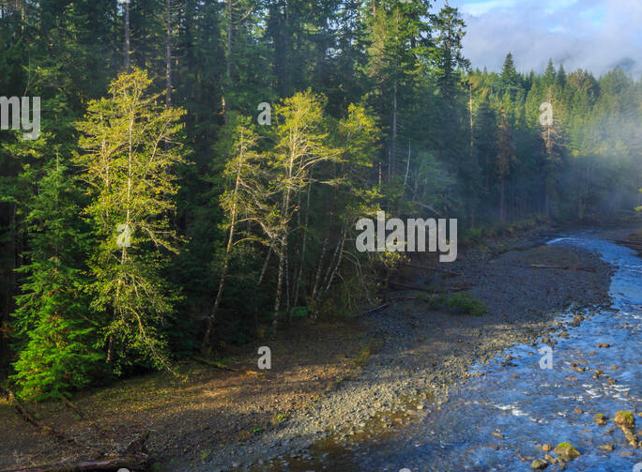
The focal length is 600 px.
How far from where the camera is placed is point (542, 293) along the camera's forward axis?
136 ft

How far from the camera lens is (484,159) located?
72.1 metres

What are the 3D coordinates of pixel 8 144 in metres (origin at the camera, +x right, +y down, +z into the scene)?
(-10.81, -3.11, 23.40)

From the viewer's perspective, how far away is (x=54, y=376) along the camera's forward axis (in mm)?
21344

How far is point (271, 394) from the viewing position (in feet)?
75.5

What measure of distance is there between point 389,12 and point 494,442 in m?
40.2

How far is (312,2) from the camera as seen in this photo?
46842 mm

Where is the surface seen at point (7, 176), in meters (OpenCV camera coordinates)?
(-11.66, -2.14, 25.05)

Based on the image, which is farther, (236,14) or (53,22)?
(236,14)

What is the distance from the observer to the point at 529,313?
119 feet

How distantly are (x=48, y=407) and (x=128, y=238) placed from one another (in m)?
6.10

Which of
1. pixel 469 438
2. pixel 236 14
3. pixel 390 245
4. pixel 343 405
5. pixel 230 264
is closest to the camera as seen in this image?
pixel 469 438

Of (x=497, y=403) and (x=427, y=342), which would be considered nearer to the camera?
(x=497, y=403)

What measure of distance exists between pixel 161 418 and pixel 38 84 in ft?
49.3

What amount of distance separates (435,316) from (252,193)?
1512cm

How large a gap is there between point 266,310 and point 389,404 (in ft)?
37.4

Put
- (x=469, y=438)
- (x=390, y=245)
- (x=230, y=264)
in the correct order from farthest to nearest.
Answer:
1. (x=390, y=245)
2. (x=230, y=264)
3. (x=469, y=438)

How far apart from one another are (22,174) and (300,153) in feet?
34.0

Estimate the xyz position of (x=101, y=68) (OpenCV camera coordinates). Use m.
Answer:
(-11.37, -8.81, 34.85)

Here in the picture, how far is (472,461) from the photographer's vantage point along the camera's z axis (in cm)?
1684

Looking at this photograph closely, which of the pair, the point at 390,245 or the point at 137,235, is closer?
the point at 137,235

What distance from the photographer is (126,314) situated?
22.3 metres

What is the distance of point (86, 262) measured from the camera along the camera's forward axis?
73.5ft
